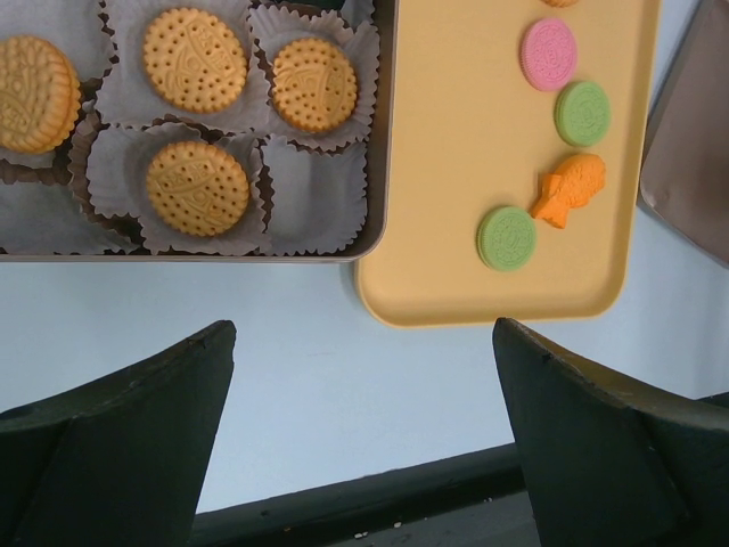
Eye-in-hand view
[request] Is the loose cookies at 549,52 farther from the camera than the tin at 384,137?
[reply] Yes.
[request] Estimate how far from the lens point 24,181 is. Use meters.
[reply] About 0.192m.
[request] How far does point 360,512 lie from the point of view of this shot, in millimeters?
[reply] About 307mm.
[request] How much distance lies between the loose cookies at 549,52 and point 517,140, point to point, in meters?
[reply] About 0.060m.
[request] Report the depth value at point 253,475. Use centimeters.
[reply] About 27.2cm.
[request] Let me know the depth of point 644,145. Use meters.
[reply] About 0.347m.
